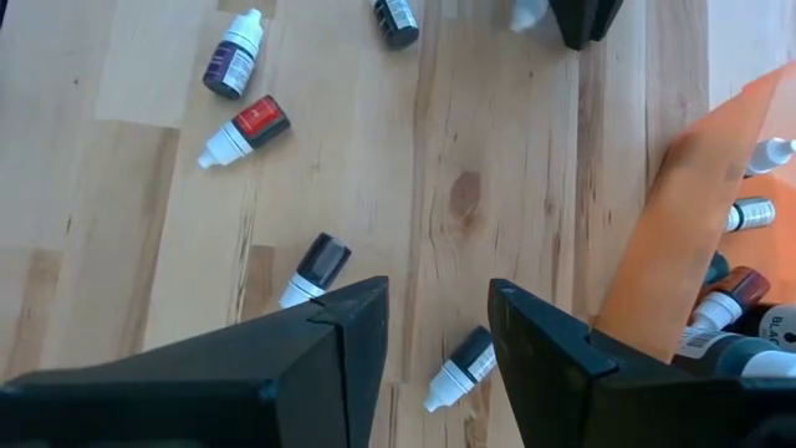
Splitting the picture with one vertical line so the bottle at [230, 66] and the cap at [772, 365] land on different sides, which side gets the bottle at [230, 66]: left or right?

left

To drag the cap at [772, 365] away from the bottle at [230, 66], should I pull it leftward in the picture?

no

